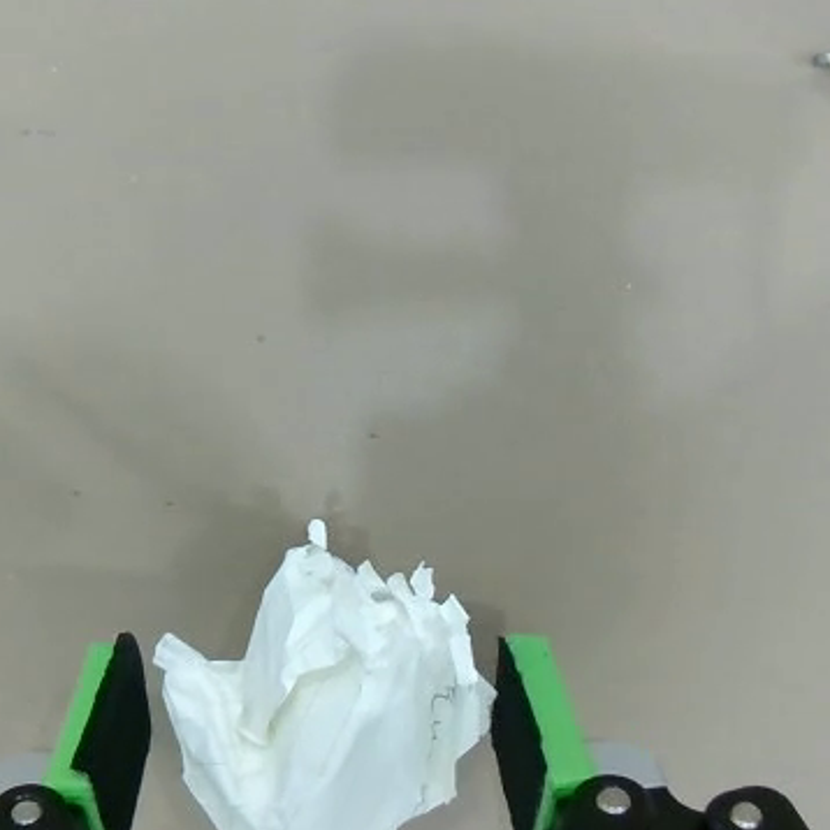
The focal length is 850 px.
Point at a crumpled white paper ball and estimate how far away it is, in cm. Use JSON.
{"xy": [328, 738], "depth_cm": 11.6}
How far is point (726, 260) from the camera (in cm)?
12.9
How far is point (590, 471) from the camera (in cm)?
14.2
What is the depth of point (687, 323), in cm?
13.3
